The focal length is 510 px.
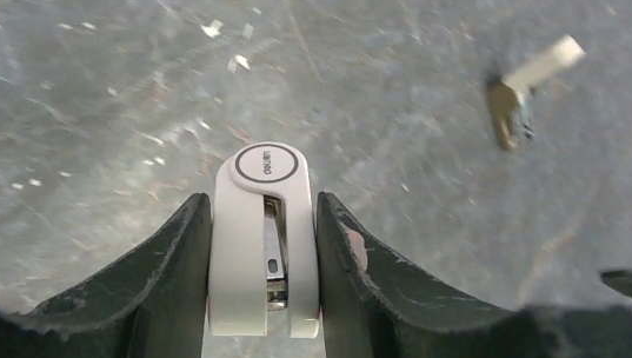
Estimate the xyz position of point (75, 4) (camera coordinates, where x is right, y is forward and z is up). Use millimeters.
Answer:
(-112, 221, 81)

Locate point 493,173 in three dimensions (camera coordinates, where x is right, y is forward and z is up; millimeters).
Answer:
(147, 440, 5)

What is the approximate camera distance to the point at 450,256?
1.370 ft

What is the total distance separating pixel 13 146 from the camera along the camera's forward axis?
21.5 centimetres

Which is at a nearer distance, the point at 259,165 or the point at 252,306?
the point at 252,306

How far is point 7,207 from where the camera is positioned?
217 millimetres

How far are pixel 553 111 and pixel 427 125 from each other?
0.173 metres

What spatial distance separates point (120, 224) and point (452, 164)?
25.7 cm

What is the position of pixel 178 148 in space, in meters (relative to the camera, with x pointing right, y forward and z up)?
(-0.073, 0.264, 0.016)

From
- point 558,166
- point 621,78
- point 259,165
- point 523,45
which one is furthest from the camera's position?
point 621,78

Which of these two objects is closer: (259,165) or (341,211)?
(341,211)

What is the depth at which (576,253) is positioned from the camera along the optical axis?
0.544 metres

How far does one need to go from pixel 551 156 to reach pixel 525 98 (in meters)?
0.106

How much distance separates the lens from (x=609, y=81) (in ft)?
1.786

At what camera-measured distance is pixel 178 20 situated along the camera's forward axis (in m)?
0.253

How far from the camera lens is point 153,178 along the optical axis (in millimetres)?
257

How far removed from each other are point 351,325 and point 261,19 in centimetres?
23.2

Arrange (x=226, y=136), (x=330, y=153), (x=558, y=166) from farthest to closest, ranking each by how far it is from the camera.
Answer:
(x=558, y=166) → (x=330, y=153) → (x=226, y=136)

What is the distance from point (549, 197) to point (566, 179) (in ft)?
0.111

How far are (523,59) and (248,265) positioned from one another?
392 millimetres

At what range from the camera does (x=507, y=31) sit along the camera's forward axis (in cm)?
42.8

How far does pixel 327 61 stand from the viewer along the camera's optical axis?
0.316 metres
